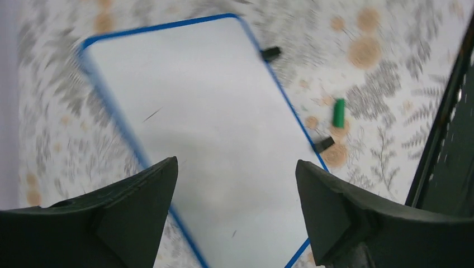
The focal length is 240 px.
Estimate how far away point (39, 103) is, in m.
0.457
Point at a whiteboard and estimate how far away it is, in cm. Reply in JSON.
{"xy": [192, 93], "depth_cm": 26.1}
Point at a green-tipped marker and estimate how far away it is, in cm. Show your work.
Position in the image: (338, 117)
Endpoints: (338, 99), (338, 127)
Span in the image = 127 - 99 = 28 px
Actual span ≈ 4.0 cm
Distance = focal length * actual span / span in the image = 240 * 4.0 / 28 = 34.3 cm
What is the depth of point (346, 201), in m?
0.085
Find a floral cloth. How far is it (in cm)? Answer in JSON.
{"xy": [369, 49], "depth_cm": 32.3}
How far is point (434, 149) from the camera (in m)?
0.326
